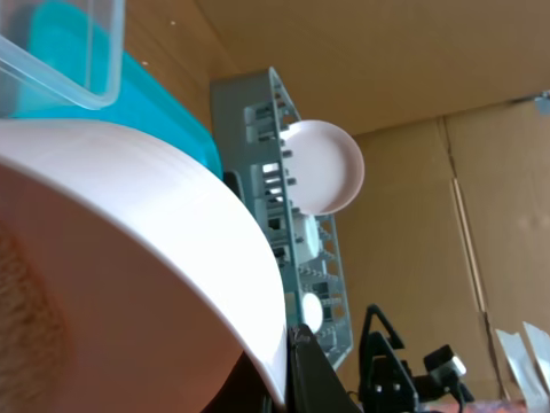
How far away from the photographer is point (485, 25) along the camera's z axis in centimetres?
72.7

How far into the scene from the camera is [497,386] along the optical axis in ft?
3.012

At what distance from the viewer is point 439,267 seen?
1.022 metres

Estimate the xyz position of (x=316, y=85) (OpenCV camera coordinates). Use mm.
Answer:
(99, -287, 881)

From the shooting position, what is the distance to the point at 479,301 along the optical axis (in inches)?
38.31

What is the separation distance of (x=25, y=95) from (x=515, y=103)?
1198mm

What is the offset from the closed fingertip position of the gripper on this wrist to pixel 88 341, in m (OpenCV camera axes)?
(-0.066, 0.013, 0.034)

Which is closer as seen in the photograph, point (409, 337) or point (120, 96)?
point (120, 96)

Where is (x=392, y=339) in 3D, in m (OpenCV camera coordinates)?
(0.169, 0.191, 0.531)

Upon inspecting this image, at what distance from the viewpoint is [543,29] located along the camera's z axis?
2.474 ft

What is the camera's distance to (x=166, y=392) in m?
0.123

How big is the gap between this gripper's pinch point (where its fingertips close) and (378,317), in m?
0.481

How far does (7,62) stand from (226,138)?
437 millimetres

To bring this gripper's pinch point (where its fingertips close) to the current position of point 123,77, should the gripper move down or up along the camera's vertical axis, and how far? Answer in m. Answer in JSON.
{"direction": "up", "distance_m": 0.162}

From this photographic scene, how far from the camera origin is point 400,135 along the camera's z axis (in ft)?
3.736

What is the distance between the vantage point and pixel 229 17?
65.1 centimetres

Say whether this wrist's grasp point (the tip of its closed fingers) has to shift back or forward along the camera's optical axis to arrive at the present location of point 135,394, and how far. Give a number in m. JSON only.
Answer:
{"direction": "forward", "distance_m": 0.029}

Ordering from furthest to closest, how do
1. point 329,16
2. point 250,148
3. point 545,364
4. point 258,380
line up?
point 545,364 > point 329,16 > point 250,148 > point 258,380

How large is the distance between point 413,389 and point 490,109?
946 mm

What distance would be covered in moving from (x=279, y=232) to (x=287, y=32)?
406 millimetres

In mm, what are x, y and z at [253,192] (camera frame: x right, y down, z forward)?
(-30, -21, 542)

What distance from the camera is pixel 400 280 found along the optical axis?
1.046 m

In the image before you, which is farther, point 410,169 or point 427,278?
point 410,169

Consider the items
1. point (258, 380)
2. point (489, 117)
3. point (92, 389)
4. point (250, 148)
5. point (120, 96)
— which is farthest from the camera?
point (489, 117)

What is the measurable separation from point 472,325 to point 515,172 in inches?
17.18

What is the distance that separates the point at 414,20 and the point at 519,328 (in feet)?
2.609
